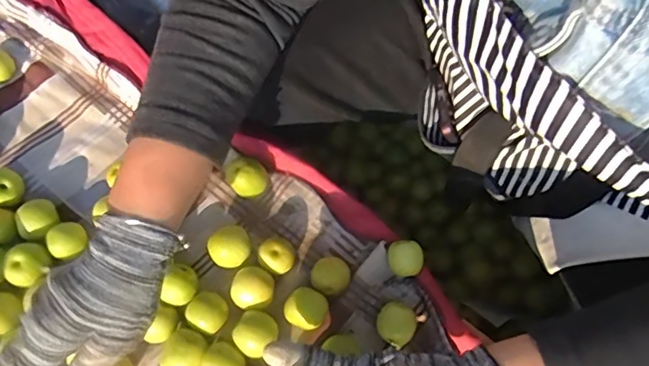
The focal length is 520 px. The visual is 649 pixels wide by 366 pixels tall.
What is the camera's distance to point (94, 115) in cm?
49.5

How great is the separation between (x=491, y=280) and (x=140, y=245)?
428 mm

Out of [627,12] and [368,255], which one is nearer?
[627,12]

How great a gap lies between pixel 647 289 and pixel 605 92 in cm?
17.6

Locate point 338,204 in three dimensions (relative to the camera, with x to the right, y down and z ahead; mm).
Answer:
(13, 19, 469)

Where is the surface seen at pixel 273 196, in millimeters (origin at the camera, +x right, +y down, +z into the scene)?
(-46, 13, 468)

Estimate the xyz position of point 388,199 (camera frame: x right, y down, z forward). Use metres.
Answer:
(0.079, 0.020, 0.640)

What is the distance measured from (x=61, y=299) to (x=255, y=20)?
0.206 meters

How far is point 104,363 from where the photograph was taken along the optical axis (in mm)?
303

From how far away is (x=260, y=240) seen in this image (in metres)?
0.451

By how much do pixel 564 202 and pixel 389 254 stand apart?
0.527 ft

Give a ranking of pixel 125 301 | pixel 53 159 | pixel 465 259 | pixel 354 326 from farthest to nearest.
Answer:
pixel 465 259
pixel 53 159
pixel 354 326
pixel 125 301

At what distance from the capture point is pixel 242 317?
40.6cm

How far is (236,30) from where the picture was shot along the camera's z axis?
33.5 cm

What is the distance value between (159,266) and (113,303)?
0.105ft

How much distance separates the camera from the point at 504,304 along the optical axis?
0.581 m

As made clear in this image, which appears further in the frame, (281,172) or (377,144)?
(377,144)

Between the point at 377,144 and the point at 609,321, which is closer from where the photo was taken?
the point at 609,321

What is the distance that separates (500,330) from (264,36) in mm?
405

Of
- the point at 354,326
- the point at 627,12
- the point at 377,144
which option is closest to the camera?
the point at 627,12

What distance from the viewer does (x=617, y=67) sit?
0.213 m

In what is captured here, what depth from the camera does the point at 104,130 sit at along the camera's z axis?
1.612ft

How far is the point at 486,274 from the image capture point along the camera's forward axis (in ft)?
1.977
